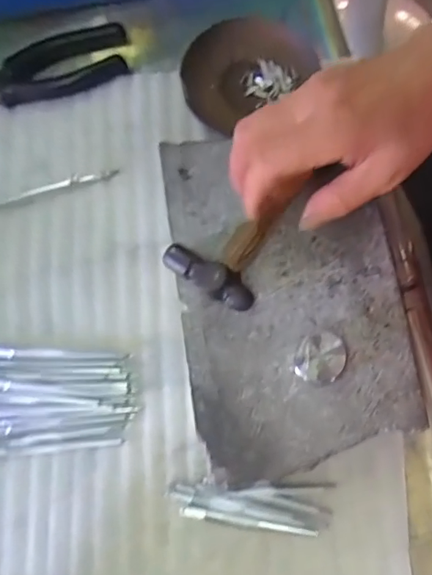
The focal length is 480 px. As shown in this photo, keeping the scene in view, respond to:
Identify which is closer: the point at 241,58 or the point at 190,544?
the point at 190,544

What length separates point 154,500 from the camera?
35.6 cm

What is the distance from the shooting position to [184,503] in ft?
1.134

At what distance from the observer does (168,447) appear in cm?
36.7

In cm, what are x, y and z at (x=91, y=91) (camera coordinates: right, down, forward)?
(-9.6, -16.1, 48.5)

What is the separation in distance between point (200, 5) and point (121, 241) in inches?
9.82

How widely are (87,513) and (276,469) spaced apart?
0.157 meters

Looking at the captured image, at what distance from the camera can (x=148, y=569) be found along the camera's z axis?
338mm

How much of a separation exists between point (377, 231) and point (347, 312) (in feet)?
0.208

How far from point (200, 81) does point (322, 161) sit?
231 mm

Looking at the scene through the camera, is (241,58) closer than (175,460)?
No

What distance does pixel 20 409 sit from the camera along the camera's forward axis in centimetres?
39.2

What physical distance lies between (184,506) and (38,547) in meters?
0.109

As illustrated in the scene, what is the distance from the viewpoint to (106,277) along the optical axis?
0.424 m

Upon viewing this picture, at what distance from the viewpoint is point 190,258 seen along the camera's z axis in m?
0.333

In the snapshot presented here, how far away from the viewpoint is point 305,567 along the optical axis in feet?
1.036

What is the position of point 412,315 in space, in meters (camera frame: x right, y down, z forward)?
(0.163, 0.025, 0.366)

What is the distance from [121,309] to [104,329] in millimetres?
21

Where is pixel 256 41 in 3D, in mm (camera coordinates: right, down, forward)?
(45, -207, 459)

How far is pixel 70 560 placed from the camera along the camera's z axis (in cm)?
35.3
